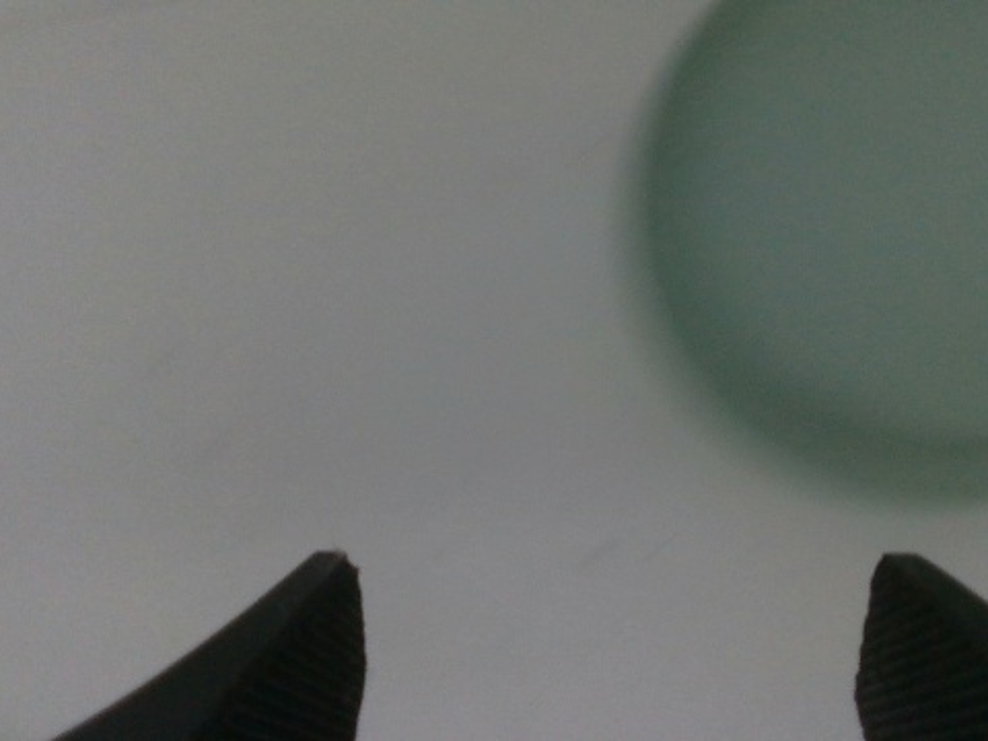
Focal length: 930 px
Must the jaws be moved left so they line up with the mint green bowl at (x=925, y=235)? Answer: No.
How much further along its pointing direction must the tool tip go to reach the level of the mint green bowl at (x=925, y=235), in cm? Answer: 18.2 centimeters.
